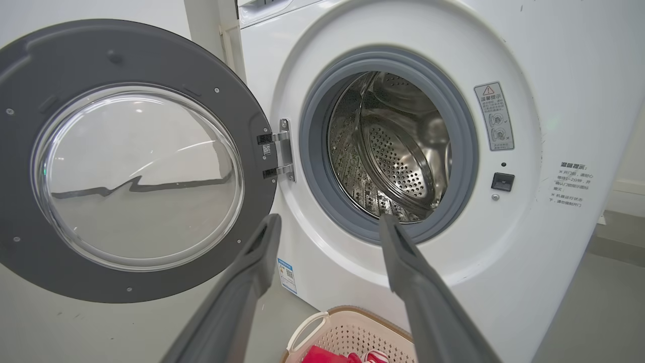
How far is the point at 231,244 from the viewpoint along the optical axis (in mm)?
528

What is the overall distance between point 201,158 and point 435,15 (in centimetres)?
41.2

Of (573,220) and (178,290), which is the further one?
(178,290)

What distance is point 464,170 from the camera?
338 mm

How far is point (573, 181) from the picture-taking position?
0.253 metres

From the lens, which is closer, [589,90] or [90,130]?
[589,90]

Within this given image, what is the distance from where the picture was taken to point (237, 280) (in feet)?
0.248

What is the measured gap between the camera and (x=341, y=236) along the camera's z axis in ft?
1.820

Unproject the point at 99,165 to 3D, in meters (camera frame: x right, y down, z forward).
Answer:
(-0.329, -0.055, 0.360)

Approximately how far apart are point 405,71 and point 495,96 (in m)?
0.120

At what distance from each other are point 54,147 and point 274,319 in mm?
621

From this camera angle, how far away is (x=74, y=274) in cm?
38.2

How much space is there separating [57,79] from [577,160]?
2.095 feet

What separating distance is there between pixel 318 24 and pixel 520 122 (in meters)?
0.332

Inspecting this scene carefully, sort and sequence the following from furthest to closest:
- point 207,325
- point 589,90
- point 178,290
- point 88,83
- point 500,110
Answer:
point 178,290 → point 88,83 → point 500,110 → point 589,90 → point 207,325

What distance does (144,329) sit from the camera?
715mm

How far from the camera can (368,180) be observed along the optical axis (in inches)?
32.78

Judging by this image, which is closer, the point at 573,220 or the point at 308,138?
the point at 573,220

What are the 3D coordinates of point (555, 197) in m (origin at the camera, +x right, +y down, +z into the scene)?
(0.264, -0.005, 0.268)

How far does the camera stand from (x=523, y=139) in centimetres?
28.4

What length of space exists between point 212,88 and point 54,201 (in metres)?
0.292

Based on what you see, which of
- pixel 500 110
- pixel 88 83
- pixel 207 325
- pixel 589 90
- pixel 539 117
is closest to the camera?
pixel 207 325

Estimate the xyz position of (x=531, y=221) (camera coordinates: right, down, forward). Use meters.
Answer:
(0.256, 0.023, 0.290)
